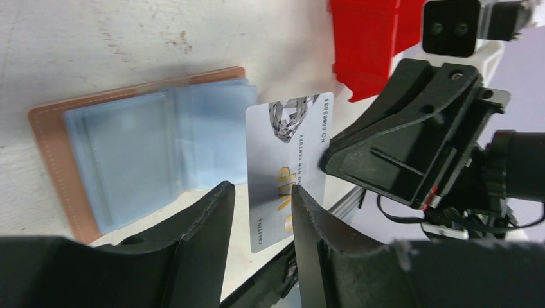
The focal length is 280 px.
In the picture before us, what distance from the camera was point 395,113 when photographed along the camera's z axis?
187 mm

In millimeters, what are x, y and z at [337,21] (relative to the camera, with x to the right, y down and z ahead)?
(81, -166, 338)

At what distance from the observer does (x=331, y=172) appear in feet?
0.541

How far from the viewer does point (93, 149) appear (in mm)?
178

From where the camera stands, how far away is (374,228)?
2.796ft

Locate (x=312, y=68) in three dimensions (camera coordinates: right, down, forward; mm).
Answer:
(53, -113, 350)

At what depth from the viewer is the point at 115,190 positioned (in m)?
0.200

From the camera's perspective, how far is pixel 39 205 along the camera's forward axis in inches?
6.54

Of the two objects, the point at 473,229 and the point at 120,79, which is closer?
the point at 120,79

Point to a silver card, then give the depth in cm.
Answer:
[289,147], 14.8 cm

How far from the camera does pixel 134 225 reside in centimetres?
22.8

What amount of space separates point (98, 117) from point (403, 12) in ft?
1.321

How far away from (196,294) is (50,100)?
0.141 meters

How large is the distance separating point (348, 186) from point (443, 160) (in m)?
0.521

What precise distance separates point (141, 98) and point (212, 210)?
0.127m

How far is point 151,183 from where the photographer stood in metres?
0.221

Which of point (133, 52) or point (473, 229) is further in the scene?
point (473, 229)
